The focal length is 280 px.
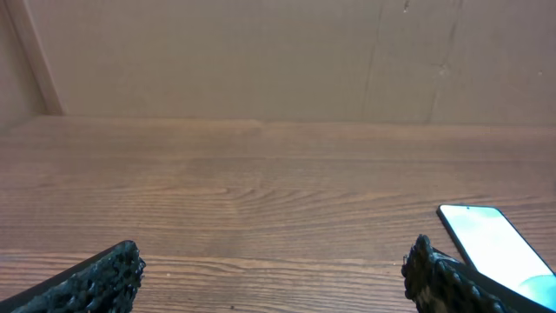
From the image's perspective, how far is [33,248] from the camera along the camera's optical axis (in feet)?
1.01

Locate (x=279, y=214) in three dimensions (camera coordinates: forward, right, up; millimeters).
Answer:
(362, 1, -73)

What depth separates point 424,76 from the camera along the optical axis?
575mm

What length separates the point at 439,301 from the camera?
0.08 metres

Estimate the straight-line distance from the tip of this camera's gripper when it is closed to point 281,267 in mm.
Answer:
212

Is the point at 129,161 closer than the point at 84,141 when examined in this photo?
Yes

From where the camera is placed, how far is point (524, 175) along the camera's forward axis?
0.44 m

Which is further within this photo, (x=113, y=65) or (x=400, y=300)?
(x=113, y=65)

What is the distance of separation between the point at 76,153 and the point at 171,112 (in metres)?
0.20

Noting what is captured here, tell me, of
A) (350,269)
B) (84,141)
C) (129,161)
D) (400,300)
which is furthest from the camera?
(84,141)

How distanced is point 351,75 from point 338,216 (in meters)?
0.33

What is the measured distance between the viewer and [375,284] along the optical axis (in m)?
0.28

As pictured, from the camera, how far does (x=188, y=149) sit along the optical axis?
1.666 ft

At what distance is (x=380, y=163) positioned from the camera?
1.543 feet

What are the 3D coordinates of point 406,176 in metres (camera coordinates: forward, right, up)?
(0.437, 0.198, -0.030)

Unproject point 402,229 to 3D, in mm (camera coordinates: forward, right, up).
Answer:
(339, 149, -88)

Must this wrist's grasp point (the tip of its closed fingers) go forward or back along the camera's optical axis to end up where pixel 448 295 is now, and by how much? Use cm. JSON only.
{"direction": "back", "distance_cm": 1.8}

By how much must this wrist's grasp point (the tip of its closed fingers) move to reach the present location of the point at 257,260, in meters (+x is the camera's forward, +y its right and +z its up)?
(0.204, -0.021, -0.076)

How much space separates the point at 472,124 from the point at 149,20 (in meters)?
0.70

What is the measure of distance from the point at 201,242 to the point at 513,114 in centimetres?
69.1

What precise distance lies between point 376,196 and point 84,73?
629mm

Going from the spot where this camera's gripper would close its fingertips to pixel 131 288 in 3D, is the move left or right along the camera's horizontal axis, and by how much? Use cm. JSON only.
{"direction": "left", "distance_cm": 4.6}

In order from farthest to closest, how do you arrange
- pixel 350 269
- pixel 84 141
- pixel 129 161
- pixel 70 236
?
pixel 84 141 > pixel 129 161 > pixel 70 236 > pixel 350 269

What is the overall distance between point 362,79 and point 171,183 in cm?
42.0

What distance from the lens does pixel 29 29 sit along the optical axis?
55.5 cm

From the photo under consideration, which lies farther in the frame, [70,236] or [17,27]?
[17,27]

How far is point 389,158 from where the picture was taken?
48.5cm
